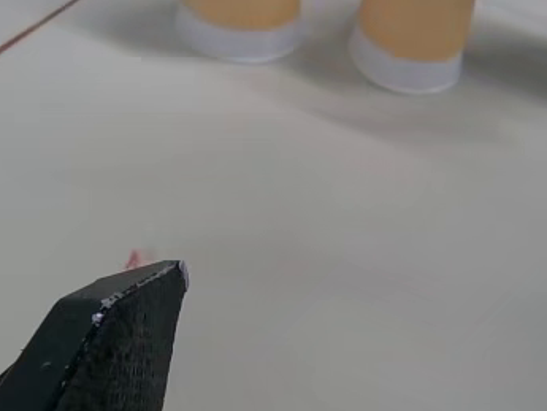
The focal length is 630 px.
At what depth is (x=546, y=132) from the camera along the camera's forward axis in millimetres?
326

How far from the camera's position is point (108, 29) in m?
0.356

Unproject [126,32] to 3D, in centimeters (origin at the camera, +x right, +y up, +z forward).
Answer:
(-7.9, 9.4, 35.6)

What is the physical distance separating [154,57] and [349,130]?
0.365 ft

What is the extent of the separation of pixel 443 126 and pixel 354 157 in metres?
0.057

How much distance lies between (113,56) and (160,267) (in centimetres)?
26.4

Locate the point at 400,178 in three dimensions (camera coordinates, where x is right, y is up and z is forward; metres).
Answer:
(0.061, 0.013, 0.296)

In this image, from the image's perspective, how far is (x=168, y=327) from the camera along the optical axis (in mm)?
97

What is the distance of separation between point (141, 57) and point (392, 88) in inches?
5.28

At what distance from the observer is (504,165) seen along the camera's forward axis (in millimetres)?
307

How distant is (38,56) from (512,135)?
0.814ft

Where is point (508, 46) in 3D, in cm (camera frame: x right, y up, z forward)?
(14.5, 9.9, 37.9)

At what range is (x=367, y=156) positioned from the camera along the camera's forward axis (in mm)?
305

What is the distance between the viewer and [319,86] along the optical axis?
1.114ft

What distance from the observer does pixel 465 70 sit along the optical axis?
1.179 feet

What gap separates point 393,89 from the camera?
1.122 feet

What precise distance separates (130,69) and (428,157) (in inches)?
6.27

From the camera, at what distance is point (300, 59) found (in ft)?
1.162
